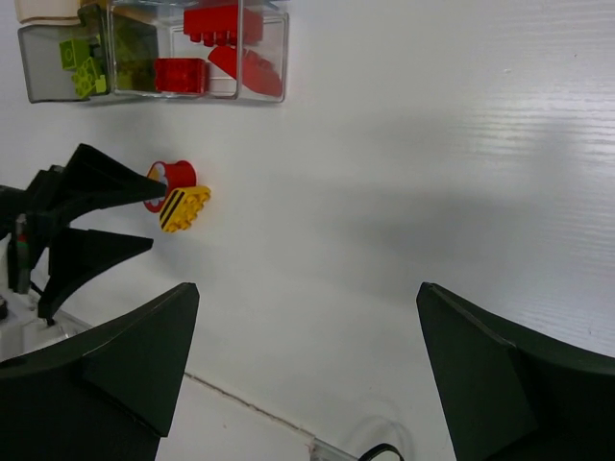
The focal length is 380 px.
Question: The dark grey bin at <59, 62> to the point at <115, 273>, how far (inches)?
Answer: 10.9 inches

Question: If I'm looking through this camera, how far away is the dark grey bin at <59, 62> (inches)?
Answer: 18.0 inches

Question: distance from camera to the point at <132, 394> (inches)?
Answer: 3.6 inches

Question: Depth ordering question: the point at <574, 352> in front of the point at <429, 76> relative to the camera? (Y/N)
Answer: Y

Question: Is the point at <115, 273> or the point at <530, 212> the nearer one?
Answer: the point at <530, 212>

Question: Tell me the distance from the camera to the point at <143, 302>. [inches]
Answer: 20.1 inches

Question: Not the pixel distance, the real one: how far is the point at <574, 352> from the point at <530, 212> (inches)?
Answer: 7.9 inches

